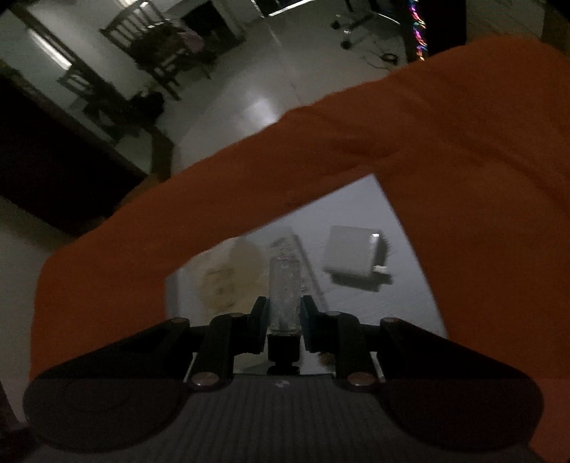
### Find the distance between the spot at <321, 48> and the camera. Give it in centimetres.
Estimated at 132.4 cm.

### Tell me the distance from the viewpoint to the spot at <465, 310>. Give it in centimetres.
25.2 cm or so.

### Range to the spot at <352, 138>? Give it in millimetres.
Approximately 393 mm.

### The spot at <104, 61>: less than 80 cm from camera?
No

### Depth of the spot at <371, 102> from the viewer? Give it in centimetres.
Around 40.5 cm.

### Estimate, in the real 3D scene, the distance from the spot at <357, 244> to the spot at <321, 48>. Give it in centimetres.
My estimate is 160.2 cm.

